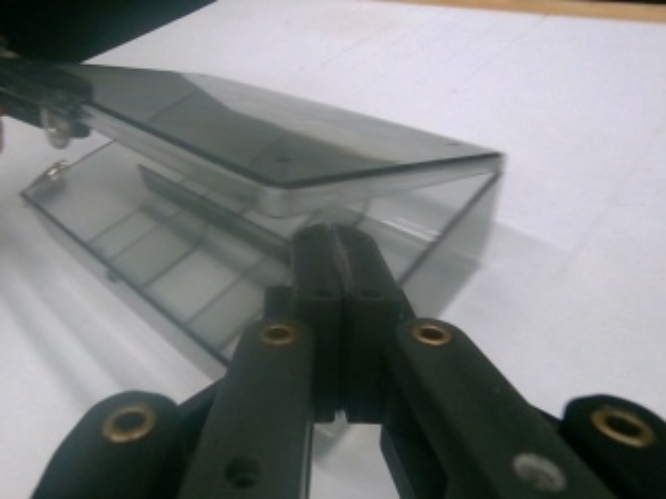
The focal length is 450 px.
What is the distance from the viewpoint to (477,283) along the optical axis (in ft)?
0.646

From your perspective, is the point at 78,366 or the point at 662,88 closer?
the point at 78,366

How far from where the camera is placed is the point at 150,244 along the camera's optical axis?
0.771 ft

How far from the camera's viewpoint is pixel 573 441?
0.058 m

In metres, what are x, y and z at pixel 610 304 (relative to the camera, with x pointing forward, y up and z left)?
(0.184, -0.021, -0.107)

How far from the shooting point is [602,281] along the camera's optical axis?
0.633ft

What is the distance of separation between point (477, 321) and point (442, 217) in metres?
0.058

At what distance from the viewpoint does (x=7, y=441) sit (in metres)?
0.160

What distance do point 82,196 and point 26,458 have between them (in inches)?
6.68

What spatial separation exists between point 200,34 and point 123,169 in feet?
0.854

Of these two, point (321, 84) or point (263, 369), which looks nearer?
point (263, 369)

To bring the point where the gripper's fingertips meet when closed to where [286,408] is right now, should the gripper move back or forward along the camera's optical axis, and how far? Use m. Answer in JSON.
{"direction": "back", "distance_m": 0.056}

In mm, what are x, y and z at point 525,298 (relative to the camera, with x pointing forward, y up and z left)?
(190, -20, -77)

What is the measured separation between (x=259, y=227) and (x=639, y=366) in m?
0.169

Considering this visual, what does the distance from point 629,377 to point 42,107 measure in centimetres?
25.2

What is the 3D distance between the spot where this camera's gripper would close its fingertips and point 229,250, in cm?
12.4

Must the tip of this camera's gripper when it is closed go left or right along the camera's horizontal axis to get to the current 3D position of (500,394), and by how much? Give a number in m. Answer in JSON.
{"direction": "right", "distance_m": 0.022}

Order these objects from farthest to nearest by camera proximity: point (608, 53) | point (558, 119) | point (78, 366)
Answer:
point (608, 53) → point (558, 119) → point (78, 366)

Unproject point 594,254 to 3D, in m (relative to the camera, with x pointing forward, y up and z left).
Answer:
(0.204, -0.002, -0.111)

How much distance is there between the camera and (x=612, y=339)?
0.570ft

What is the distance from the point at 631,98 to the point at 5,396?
0.370 metres

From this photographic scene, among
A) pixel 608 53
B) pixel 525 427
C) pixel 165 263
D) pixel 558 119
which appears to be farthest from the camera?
pixel 608 53

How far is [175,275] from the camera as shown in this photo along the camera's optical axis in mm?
216

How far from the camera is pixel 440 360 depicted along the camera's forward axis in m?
0.065

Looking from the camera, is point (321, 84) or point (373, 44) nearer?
point (321, 84)

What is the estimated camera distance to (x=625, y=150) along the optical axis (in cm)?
25.4

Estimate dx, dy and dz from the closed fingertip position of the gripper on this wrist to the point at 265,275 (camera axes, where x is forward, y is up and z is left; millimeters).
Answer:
(99, -6, 31)
